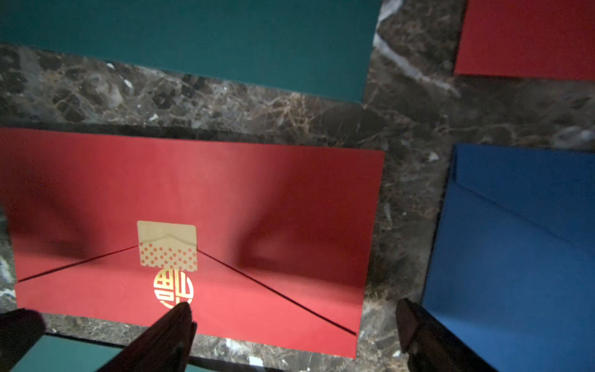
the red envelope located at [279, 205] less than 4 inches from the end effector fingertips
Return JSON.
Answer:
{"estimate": true}
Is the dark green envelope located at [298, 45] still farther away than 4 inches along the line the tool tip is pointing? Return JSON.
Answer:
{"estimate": false}
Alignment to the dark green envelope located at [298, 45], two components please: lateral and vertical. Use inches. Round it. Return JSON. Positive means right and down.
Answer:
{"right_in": 0, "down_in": -4}
